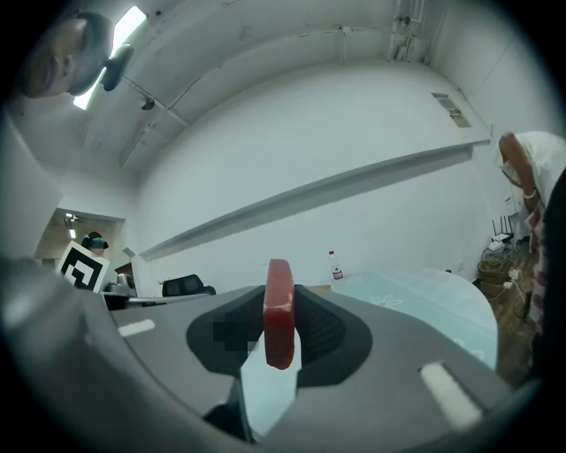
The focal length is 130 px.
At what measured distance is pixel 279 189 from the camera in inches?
40.43

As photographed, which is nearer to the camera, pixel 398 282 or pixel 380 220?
pixel 398 282

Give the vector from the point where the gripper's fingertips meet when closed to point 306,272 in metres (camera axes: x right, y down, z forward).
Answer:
(0.197, 0.347, 0.949)

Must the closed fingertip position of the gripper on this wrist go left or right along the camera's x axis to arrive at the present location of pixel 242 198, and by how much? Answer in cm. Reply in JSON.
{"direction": "left", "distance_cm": 34.2}

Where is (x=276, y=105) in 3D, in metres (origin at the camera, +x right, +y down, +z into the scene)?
(-0.073, -1.229, 1.125)

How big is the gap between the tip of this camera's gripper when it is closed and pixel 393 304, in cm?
60.4

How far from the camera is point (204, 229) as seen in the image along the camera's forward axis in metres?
1.385

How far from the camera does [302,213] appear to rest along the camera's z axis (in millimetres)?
1126

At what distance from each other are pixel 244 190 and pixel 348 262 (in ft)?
3.418

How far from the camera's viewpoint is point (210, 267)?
4.363 feet

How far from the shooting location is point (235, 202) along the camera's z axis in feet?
3.698

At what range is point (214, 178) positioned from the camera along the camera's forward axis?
1.227 m

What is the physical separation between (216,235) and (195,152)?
109.2 centimetres

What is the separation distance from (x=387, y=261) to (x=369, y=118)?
123.6 centimetres

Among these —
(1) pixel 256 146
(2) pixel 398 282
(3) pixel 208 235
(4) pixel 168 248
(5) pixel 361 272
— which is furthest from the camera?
(4) pixel 168 248

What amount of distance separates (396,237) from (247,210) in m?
1.301

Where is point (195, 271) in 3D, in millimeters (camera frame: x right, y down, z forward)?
(-1049, 571, 1385)

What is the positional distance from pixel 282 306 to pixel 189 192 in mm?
1684

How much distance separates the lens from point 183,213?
131.9 centimetres

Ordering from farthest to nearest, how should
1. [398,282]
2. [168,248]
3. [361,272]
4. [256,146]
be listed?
1. [168,248]
2. [256,146]
3. [361,272]
4. [398,282]

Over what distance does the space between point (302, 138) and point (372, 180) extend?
69.8 centimetres

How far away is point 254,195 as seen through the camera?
3.550ft

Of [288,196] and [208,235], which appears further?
[208,235]

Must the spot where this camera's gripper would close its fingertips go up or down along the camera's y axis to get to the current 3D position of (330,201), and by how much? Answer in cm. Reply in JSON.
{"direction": "up", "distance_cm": 24.0}

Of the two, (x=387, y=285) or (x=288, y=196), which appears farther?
(x=288, y=196)

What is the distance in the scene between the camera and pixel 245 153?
3.782 ft

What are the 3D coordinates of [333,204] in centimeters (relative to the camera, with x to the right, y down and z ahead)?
(41.9, -15.6, 106.3)
